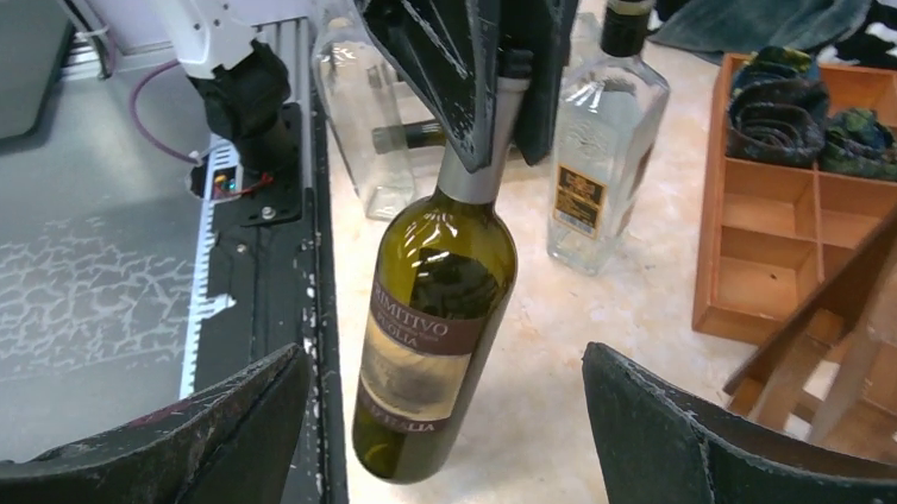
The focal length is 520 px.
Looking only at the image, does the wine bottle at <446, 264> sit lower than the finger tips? No.
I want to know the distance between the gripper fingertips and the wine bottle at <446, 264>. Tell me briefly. The distance separating the wine bottle at <446, 264> from the fingertips is 10.1 centimetres.
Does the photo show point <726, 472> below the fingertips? Yes.
